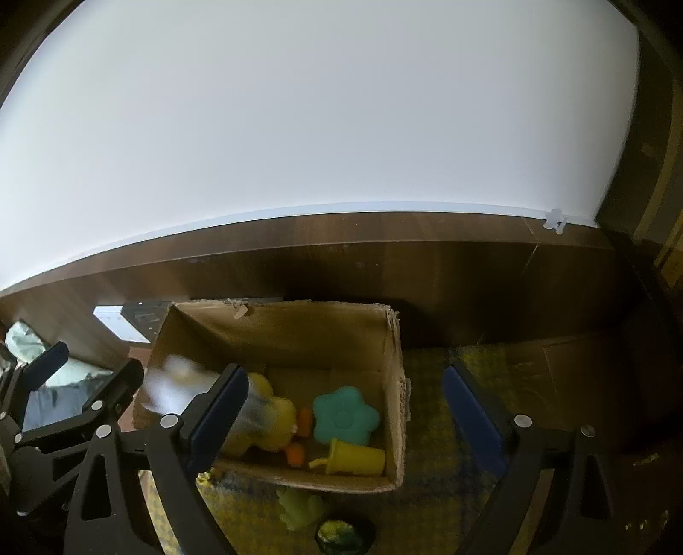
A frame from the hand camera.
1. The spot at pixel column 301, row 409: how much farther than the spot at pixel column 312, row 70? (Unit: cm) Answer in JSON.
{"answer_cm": 14.6}
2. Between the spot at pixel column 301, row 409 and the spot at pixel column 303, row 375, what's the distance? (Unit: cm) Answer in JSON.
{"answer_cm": 4.9}
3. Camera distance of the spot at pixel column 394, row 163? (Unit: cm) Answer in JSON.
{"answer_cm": 20.3}
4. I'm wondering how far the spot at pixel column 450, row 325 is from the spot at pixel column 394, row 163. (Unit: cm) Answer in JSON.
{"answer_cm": 20.3}
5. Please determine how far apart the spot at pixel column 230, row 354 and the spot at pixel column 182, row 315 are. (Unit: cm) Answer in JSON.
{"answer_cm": 8.9}
